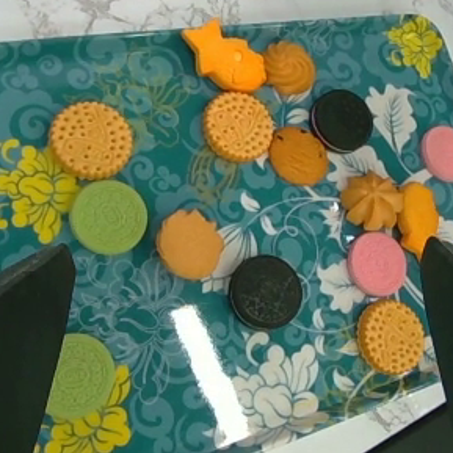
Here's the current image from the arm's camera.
The span of the black cookie at column 264, row 290 from edge to edge is 0.046 m.
The camera sees the teal floral tray at column 212, row 392 at a depth of 0.356 m.
The depth of the black cookie at column 264, row 290 is 0.372 m.
